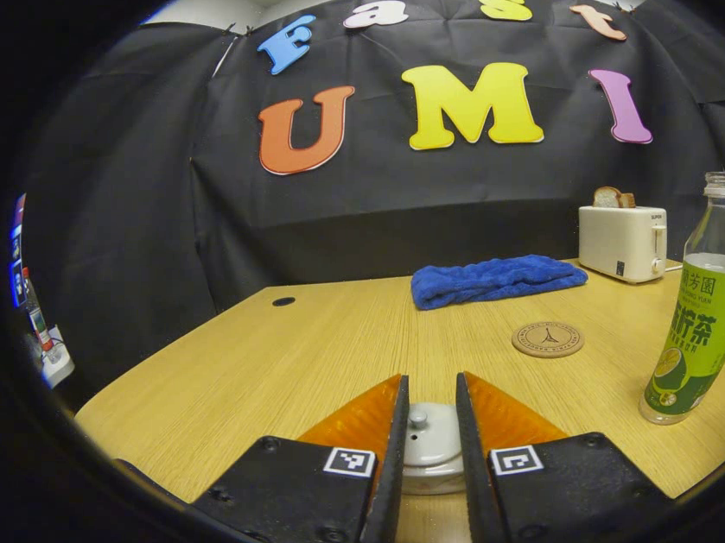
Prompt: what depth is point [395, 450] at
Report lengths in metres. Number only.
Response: 0.077

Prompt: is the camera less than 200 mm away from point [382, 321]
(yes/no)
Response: no

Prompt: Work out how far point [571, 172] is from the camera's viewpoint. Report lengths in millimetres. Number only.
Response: 454

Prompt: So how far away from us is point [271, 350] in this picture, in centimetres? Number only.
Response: 34.6

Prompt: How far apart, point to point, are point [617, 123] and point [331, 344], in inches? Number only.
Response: 33.2

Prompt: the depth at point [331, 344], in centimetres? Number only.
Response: 34.7

